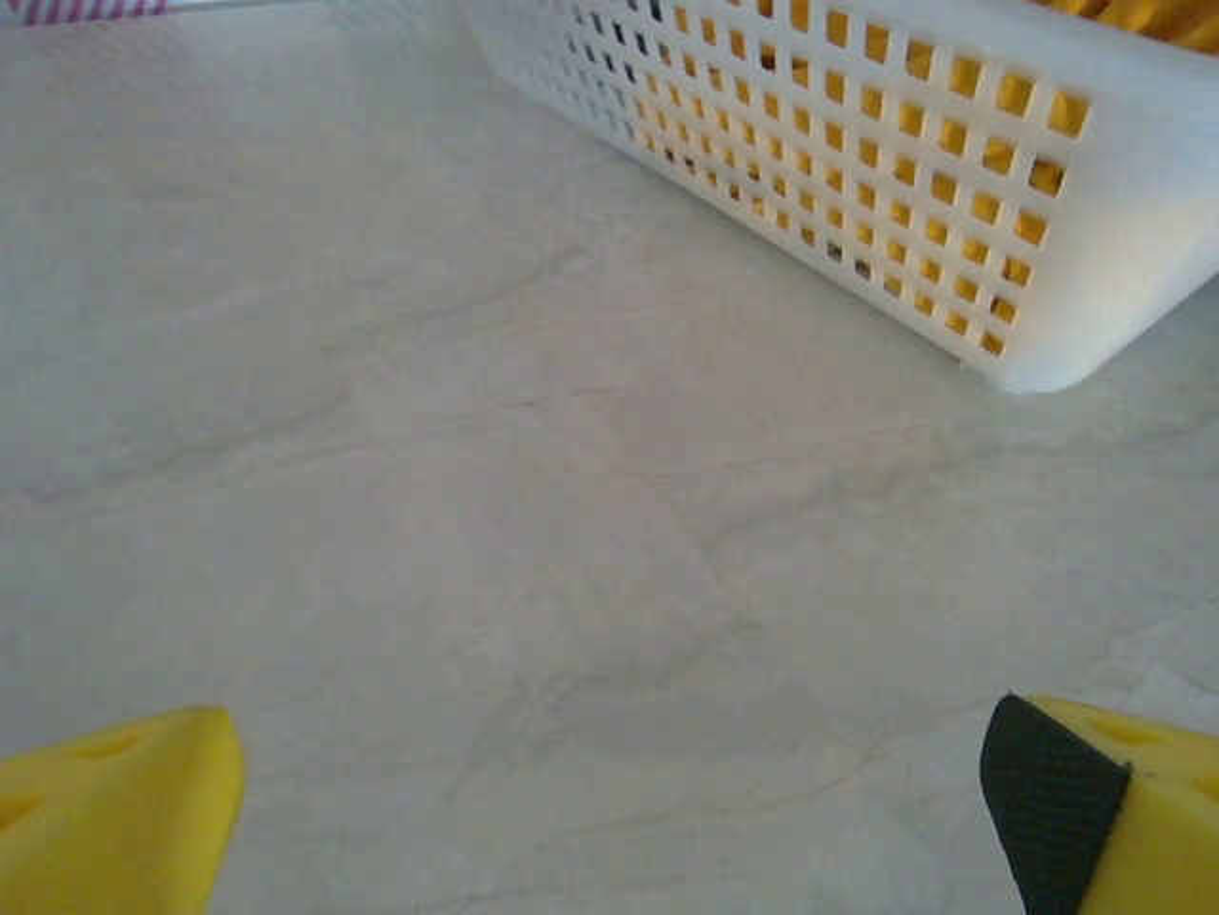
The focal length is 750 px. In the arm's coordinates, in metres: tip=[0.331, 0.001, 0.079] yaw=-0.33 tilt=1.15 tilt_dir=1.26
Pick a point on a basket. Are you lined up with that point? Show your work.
Basket: at (1067, 229)
Where the gripper would land, going straight down: (630, 861)
Offset right in the picture ≈ 0.092 m
Offset up in the picture ≈ 0.098 m
Picture right, in the arm's axes = (cos(yaw), sin(yaw)) = (cos(-0.33), sin(-0.33)) = (0.946, -0.324)
Picture up, in the arm's axes = (-sin(yaw), cos(yaw)) = (0.324, 0.946)
Move = offset right × picture right + offset up × picture up = 0.092 × (0.946, -0.324) + 0.098 × (0.324, 0.946) = (0.119, 0.063) m
New position = tip + move = (0.331, 0.001) + (0.119, 0.063) = (0.450, 0.064) m
Distance to move = √(0.119² + 0.063²) = 0.135 m
Lined up (within 0.02 m)? 0.135 ≥ 0.02, so no
